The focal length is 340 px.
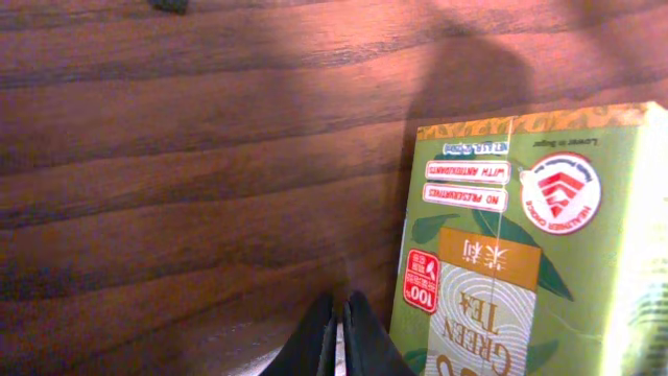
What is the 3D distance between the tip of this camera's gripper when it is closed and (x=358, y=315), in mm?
21

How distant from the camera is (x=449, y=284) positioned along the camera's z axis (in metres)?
0.084

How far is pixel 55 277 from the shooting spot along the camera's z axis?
7.4 cm

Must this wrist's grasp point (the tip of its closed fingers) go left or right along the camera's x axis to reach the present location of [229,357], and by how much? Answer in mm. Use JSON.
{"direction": "left", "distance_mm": 27}

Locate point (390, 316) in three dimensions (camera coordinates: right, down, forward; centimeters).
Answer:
(1.7, 4.0, 10.4)

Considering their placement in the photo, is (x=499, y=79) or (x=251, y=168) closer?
(x=251, y=168)

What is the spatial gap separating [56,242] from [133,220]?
0.015 metres

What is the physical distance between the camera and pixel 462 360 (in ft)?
0.256

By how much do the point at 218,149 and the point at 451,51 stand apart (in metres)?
0.077

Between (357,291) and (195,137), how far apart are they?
0.057 metres

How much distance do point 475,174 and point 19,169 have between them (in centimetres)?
10.0

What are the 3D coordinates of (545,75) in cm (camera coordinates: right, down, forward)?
(7.6, -4.1, 12.2)

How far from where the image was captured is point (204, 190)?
8.4 centimetres

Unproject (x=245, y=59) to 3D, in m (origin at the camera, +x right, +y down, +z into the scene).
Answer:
(-0.023, -0.032, 0.085)

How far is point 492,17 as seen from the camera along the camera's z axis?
0.112 metres

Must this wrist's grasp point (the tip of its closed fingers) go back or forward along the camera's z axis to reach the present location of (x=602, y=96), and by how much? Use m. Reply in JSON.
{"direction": "forward", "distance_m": 0.038}

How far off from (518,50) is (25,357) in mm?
161

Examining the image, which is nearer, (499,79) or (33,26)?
(33,26)

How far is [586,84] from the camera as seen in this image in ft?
0.425

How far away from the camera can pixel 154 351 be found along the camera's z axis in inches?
3.22

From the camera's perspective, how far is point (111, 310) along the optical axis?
78 mm

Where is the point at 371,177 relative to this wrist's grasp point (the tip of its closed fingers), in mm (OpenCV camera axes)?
(11, -37, 4)

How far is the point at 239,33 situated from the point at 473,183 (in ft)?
0.222

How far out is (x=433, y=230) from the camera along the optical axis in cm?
9.0
